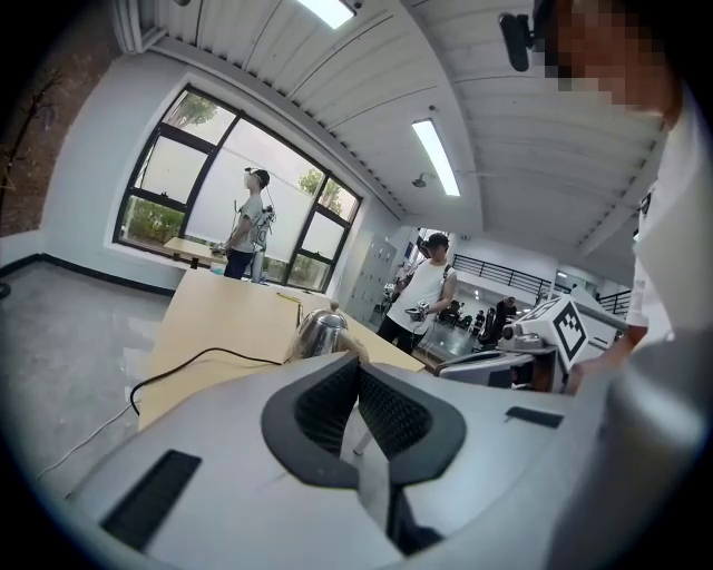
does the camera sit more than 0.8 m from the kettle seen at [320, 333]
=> no
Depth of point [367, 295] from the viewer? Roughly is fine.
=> It's about 328 cm away.
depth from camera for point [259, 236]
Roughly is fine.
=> Approximately 148 cm.
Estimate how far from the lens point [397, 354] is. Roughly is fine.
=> It's roughly 81 cm from the lens.
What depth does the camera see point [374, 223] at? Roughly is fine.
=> About 340 cm from the camera.
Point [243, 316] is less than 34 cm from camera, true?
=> no
